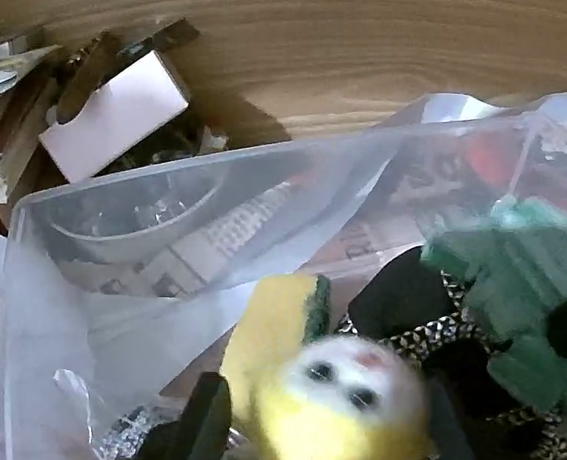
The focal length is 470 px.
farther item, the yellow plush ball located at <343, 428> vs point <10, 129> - Point <10, 129>
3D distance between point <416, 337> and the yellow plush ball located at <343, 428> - 81 millimetres
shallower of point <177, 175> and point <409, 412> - Point <409, 412>
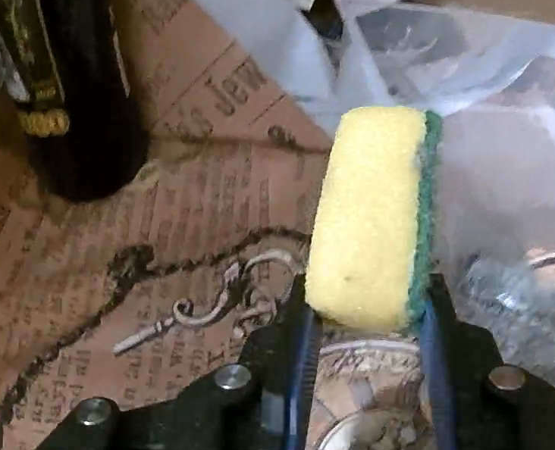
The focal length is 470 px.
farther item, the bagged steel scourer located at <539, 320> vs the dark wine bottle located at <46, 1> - The dark wine bottle
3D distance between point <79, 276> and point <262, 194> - 110 millimetres
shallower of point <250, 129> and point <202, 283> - Point <202, 283>
